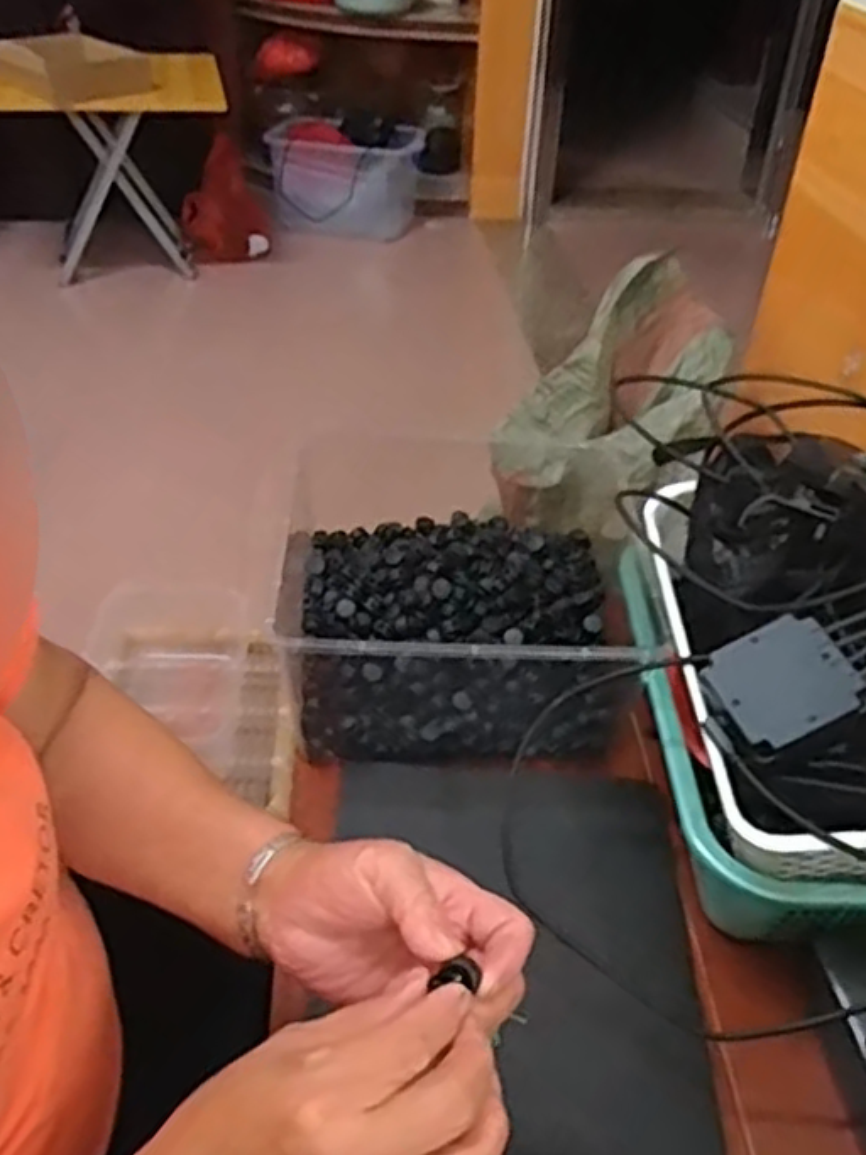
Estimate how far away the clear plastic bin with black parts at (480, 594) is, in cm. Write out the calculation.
Edges: (286, 654), (649, 656)
Physical size ≈ 30.5 cm
Size in the image = √((649 - 286)² + (656 - 654)²) = 363 px
Focal length ≈ 1030 px
Distance from the camera = focal length · physical size / size in the image = 1030 · 30.5 / 363 = 86.5 cm
